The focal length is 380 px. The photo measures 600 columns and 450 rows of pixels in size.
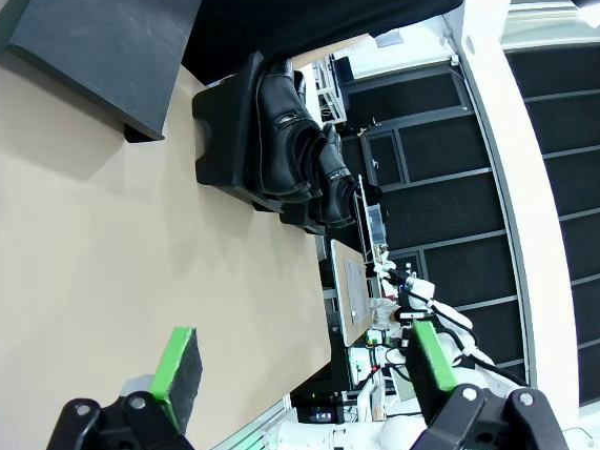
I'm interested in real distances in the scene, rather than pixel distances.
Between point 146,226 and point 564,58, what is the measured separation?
5569mm

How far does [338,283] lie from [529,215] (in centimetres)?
324.8

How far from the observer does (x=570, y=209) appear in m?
3.881

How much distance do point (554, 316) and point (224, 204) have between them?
4.674 meters

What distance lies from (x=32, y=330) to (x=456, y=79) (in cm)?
538.3

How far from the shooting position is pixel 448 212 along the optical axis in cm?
462.9

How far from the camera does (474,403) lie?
102 millimetres

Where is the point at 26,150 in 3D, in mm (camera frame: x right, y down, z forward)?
(-244, -66, 274)

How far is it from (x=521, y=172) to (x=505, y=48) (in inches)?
67.76

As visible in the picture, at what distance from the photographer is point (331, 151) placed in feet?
2.246

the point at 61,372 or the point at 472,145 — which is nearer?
the point at 61,372

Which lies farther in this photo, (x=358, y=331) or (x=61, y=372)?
(x=358, y=331)

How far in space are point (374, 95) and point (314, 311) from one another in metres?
4.566

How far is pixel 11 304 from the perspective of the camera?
23.6 cm

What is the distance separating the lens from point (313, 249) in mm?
1201

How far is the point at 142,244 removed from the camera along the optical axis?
1.392ft

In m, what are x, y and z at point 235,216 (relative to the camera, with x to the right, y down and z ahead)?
(-0.117, -0.016, 0.690)

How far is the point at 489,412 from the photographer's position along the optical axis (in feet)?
0.339

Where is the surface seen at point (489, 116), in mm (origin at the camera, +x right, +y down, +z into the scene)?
(2341, -1355, 4201)

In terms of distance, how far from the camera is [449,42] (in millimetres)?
4556

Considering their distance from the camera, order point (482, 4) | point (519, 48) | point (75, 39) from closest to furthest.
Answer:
point (75, 39), point (482, 4), point (519, 48)

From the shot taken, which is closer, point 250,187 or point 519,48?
point 250,187

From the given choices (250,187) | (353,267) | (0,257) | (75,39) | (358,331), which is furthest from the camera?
(353,267)
